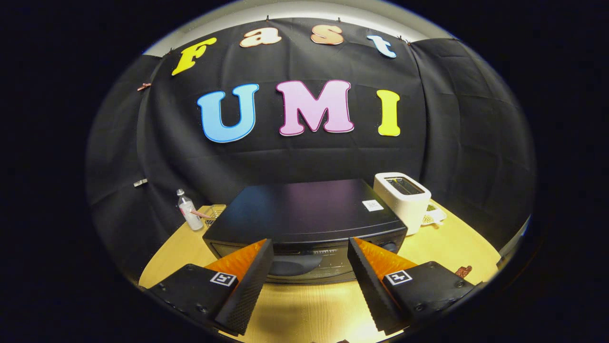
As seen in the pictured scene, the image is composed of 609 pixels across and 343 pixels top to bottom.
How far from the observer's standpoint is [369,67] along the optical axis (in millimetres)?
604

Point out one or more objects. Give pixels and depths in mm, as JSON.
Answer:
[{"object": "toaster oven", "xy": [304, 223], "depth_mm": 219}, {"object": "bottle", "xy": [186, 208], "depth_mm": 394}, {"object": "white toaster", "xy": [401, 197], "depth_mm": 338}]

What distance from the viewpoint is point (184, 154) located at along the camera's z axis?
0.60 metres

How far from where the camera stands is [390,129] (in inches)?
29.29

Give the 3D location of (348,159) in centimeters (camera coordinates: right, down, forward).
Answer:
(20.1, -10.6, 76.2)

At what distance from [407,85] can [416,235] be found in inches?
38.51

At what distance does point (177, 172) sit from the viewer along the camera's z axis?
0.61m

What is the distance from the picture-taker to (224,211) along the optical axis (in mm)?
261

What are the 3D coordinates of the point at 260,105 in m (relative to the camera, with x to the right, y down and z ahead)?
(-0.220, -0.380, 0.620)

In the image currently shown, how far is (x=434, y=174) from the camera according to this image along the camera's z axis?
32.73 inches

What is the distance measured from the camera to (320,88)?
0.63 m

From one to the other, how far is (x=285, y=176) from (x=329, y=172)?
0.22 m

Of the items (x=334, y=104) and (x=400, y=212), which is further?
(x=334, y=104)

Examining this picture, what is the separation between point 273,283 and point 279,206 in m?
0.21

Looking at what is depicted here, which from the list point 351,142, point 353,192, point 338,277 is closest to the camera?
point 338,277

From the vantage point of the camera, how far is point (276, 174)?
0.73 metres

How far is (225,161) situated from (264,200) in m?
0.51

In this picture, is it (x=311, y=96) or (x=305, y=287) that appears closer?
(x=305, y=287)
